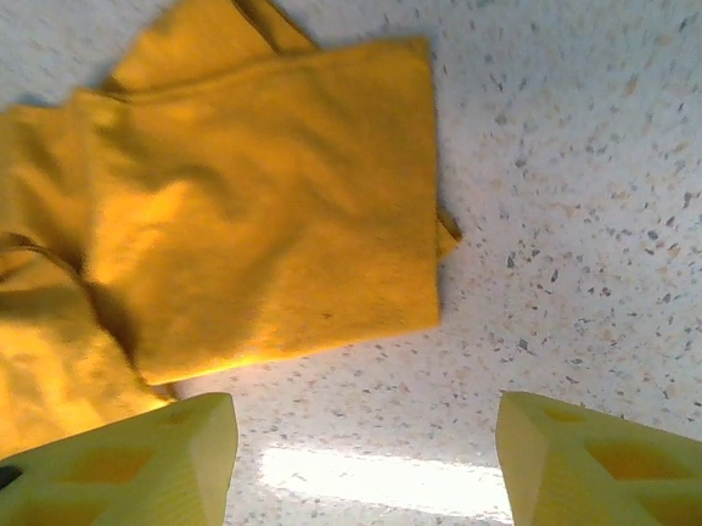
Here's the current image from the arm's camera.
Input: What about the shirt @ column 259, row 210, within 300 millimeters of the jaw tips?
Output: Yes
